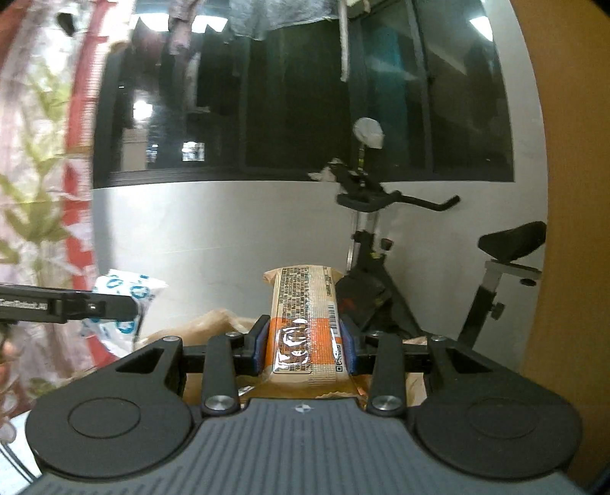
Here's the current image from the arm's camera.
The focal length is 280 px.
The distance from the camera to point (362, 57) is 164cm.
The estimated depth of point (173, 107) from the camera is 120cm.
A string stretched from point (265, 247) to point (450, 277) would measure 88cm.
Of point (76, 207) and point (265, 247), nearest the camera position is point (76, 207).
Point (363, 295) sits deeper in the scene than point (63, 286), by 60cm.
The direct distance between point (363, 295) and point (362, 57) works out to 161cm.
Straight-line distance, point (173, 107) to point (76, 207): 81cm.
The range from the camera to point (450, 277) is 113cm.
